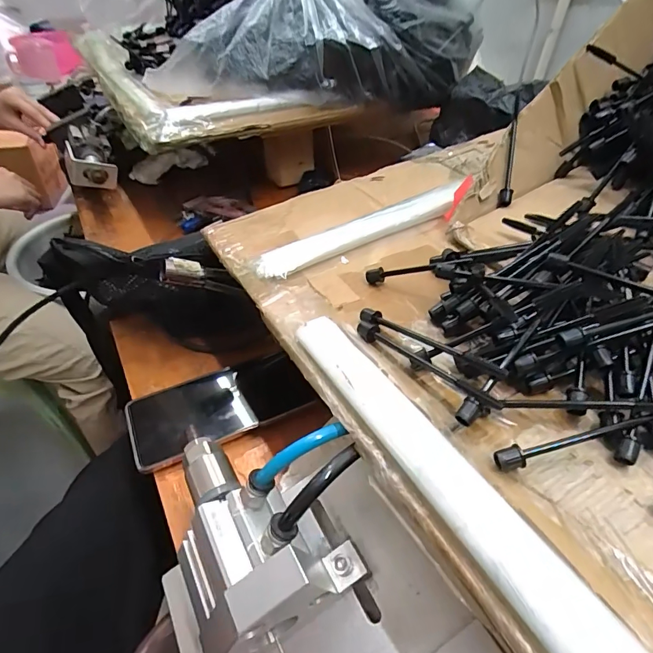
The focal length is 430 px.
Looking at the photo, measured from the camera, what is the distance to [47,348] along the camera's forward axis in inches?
29.93

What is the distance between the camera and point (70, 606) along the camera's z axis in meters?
0.42

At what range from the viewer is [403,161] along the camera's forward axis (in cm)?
47.7

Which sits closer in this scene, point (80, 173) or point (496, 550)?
point (496, 550)

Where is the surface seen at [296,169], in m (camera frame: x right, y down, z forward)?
(-0.051, -0.264, 0.731)

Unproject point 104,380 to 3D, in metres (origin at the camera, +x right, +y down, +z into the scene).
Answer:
(-0.412, 0.099, 0.804)

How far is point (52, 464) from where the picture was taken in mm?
1390

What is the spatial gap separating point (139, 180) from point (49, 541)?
0.56 m

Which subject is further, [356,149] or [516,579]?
[356,149]

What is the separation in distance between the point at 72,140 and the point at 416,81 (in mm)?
525

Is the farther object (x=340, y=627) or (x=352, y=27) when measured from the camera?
(x=352, y=27)

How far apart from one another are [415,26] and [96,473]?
0.66 m

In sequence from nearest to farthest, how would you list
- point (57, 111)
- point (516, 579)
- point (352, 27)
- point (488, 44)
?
point (516, 579) < point (352, 27) < point (57, 111) < point (488, 44)

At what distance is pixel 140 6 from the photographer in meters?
0.87

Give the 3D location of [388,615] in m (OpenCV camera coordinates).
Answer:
(0.034, 0.158, 0.237)

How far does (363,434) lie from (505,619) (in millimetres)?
94

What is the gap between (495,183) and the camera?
0.37 m

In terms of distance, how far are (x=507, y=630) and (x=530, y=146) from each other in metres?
0.37

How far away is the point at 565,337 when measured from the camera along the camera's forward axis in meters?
0.22

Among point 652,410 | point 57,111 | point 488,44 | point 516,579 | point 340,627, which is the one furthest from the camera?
point 488,44

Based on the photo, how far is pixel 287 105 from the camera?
60.5 centimetres

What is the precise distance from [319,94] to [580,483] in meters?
0.57

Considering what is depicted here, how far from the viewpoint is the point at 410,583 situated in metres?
0.24
